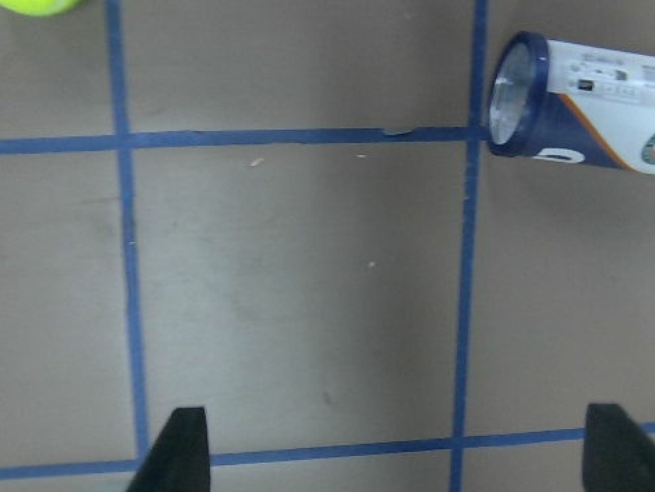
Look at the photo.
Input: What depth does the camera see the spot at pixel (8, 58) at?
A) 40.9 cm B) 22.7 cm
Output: A
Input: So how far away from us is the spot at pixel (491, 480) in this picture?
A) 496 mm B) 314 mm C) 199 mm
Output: A
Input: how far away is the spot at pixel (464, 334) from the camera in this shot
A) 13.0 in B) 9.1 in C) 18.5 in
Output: C
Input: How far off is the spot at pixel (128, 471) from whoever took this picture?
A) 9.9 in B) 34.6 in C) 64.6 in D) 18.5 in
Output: D
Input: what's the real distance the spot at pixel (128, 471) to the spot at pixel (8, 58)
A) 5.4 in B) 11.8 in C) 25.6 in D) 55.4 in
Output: B
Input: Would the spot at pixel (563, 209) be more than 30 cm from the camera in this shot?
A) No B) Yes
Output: B
